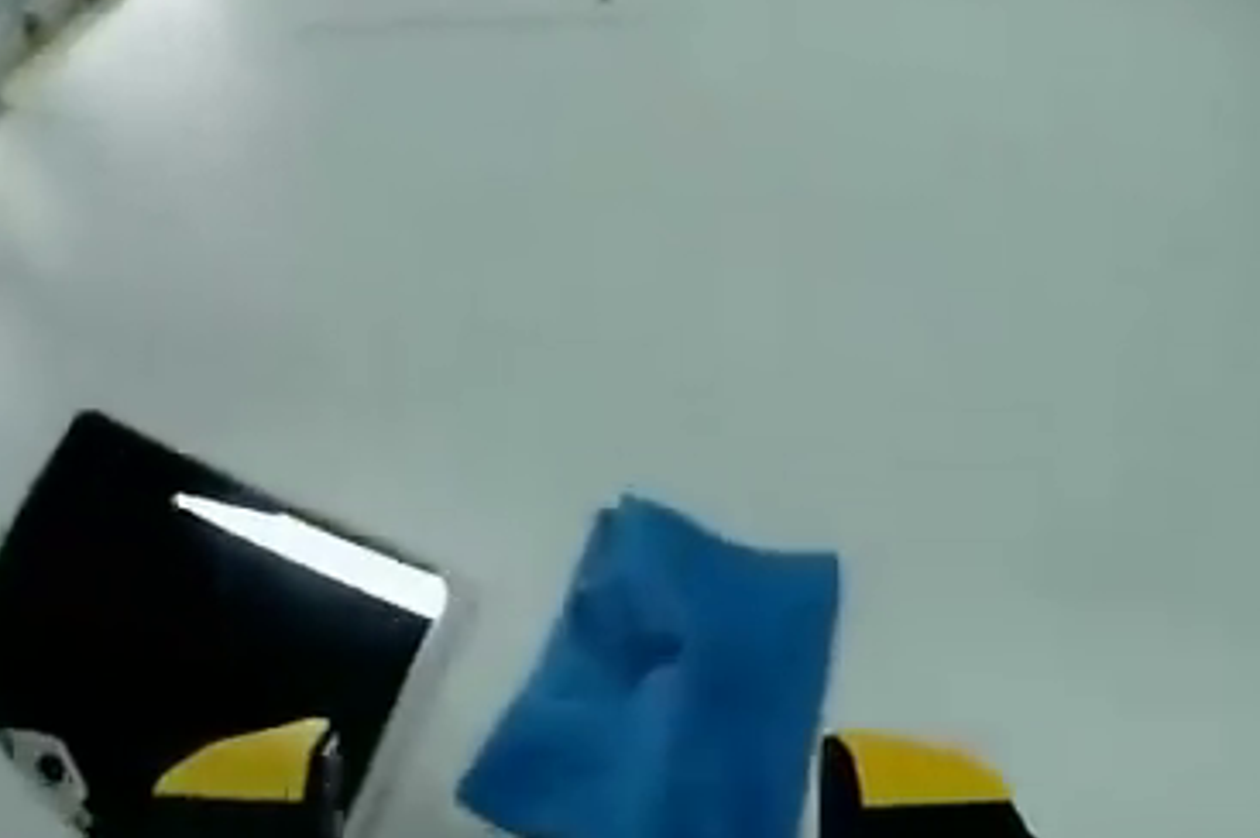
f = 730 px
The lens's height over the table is 21.6 centimeters.
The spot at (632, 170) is 0.0 centimeters above the table.
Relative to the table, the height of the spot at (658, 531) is 2.1 centimeters.
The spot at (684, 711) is 1.6 centimeters above the table.
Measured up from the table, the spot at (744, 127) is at 0.0 centimeters.
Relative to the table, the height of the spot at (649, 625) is 2.1 centimeters.
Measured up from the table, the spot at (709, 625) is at 1.7 centimeters.
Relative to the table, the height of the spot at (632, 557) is 2.2 centimeters.
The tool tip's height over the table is 7.9 centimeters.
